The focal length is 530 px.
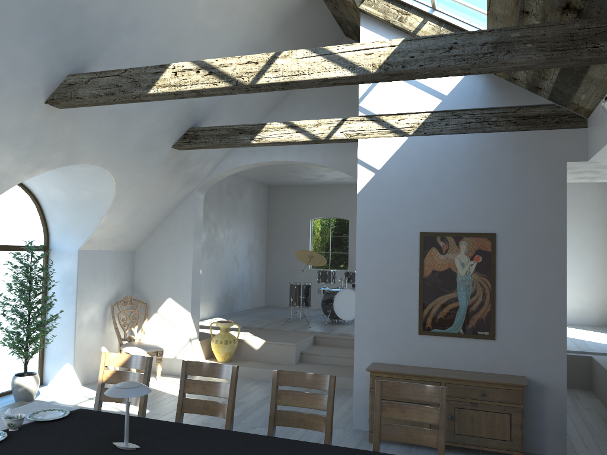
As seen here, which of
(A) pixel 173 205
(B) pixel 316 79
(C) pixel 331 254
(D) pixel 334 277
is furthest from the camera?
(C) pixel 331 254

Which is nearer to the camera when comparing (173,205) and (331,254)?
(173,205)

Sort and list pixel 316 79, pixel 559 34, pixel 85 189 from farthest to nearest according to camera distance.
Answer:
pixel 85 189 → pixel 316 79 → pixel 559 34

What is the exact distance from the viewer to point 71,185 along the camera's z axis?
649 cm

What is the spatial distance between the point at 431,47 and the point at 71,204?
513 centimetres

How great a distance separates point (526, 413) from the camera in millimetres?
5009

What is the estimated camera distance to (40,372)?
7.00m

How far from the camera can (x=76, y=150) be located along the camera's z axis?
211 inches

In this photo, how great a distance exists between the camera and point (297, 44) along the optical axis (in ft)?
21.3

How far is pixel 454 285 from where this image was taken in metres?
5.28

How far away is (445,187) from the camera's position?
536cm

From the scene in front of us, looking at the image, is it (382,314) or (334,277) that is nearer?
(382,314)

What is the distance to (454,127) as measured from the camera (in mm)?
5377

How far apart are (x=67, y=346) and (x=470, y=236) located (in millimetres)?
5264

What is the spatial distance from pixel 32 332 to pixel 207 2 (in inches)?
189

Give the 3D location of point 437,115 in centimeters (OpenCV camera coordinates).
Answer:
(139, -116, 544)

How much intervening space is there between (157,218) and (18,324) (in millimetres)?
2356

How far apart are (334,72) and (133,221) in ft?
14.9

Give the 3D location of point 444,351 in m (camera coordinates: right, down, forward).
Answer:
(1.42, 1.25, 5.28)

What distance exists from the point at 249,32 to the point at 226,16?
1.58ft

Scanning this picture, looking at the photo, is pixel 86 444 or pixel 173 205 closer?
pixel 86 444

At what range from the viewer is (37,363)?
696 centimetres

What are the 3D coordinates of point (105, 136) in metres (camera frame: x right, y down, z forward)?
(-2.07, -0.95, 5.48)
